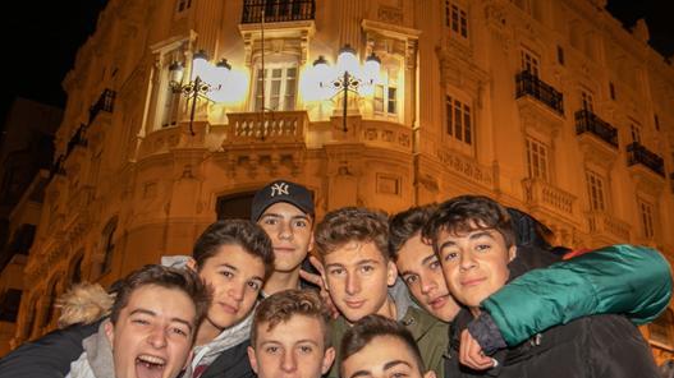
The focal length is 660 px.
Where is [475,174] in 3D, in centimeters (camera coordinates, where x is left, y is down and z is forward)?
(-403, -41, 1971)

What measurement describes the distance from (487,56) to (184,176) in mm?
11254

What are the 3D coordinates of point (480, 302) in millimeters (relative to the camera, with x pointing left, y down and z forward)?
(-692, 553, 3227)

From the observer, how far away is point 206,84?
61.2 ft

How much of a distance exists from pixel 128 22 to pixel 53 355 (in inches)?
964

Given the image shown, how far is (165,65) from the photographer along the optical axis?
2052cm

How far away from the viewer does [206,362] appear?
3.81 m

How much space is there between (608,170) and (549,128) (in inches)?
136

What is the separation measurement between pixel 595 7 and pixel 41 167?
26.6 metres

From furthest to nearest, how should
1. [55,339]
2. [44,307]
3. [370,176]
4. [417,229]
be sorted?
[44,307]
[370,176]
[417,229]
[55,339]

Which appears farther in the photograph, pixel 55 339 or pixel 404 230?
pixel 404 230

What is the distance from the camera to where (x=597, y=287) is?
9.15 ft

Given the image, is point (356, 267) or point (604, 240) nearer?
point (356, 267)

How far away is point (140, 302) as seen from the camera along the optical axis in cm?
305

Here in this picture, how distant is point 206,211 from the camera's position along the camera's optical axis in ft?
57.3

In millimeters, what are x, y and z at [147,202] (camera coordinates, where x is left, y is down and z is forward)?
(5206, 380, 18032)

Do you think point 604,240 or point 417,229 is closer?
point 417,229

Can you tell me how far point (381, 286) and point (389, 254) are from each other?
243 mm

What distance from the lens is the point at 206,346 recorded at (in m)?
3.77

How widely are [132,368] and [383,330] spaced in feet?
3.87

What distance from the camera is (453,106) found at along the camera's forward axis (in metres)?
20.7

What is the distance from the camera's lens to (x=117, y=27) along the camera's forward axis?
88.4 feet

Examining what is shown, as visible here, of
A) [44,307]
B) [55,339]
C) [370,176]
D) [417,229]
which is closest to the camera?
[55,339]
